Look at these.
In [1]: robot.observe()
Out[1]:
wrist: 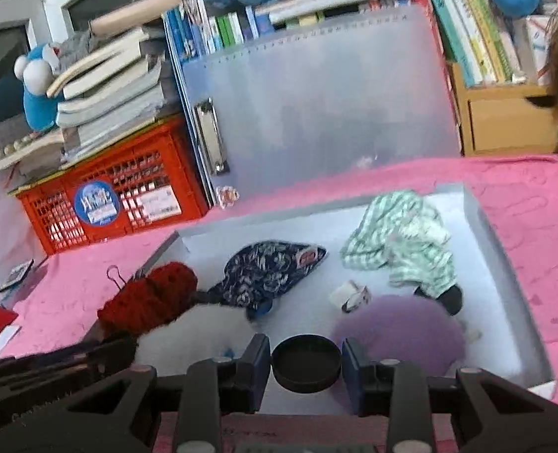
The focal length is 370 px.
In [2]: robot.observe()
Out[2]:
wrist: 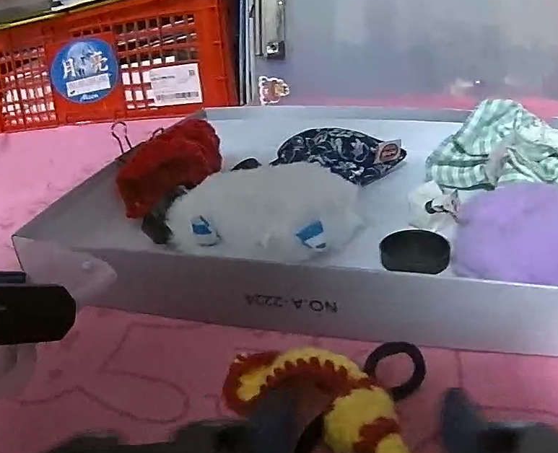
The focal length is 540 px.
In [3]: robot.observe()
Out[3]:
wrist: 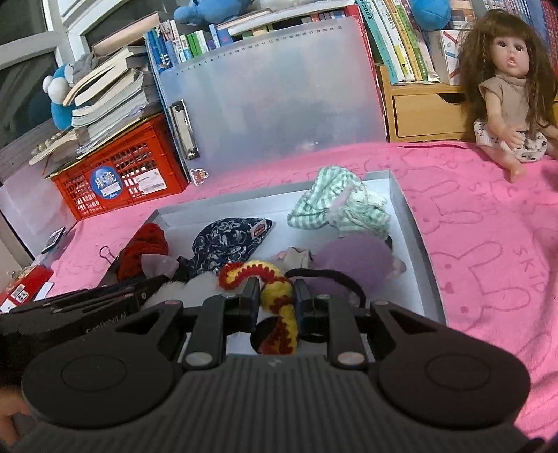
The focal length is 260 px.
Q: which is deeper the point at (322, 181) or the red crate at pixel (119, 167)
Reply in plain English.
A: Looking at the point at (322, 181) and the red crate at pixel (119, 167), the one further back is the red crate at pixel (119, 167).
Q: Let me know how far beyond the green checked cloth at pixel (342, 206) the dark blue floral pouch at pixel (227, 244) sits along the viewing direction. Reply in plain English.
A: The range offset of the dark blue floral pouch at pixel (227, 244) beyond the green checked cloth at pixel (342, 206) is 4 centimetres.
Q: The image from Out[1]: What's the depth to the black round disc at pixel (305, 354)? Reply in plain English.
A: The range from the camera to the black round disc at pixel (305, 354) is 14 centimetres.
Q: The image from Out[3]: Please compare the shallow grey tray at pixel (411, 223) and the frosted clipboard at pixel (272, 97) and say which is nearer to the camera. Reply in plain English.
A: When the shallow grey tray at pixel (411, 223) and the frosted clipboard at pixel (272, 97) are compared by distance to the camera, the closer is the shallow grey tray.
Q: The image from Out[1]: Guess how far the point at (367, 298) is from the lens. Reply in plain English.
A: The image puts the point at (367, 298) at a depth of 23 centimetres.
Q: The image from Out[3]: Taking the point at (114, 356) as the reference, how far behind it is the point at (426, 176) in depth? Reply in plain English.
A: Taking the point at (114, 356) as the reference, the point at (426, 176) is farther away by 23 centimetres.
